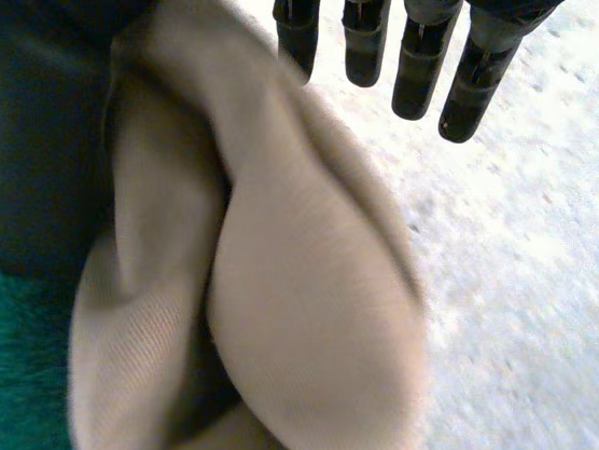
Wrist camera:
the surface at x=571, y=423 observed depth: 58cm.
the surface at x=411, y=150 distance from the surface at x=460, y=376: 31cm.
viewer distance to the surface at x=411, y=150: 58cm.
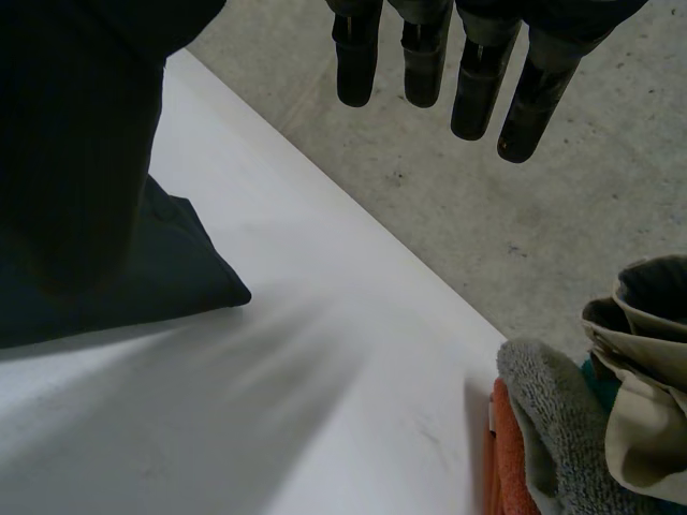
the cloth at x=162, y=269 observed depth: 22cm.
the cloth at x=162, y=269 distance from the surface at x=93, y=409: 8cm.
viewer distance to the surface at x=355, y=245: 51cm.
